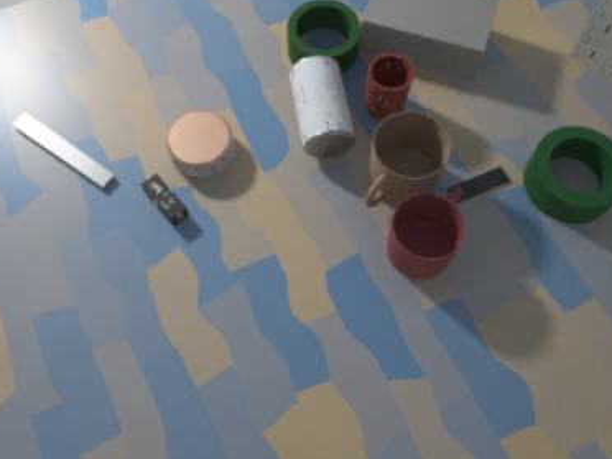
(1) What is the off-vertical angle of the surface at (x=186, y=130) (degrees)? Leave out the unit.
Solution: 90
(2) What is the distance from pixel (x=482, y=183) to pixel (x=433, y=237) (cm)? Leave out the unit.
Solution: 10.3
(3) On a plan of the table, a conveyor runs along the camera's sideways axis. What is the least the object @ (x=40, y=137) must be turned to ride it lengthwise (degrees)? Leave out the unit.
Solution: 35
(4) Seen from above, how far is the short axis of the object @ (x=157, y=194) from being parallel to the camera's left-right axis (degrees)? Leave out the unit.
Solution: 42
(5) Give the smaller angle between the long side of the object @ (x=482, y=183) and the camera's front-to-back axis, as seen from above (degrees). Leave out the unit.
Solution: 65
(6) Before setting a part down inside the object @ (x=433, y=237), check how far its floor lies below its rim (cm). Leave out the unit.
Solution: 6.6
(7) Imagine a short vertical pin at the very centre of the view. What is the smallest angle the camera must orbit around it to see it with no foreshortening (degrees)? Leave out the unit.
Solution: 67
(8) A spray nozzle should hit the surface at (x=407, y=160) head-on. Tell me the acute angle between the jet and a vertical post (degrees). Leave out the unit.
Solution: 0
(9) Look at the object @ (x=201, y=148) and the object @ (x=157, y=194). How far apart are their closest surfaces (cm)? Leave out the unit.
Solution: 2.7
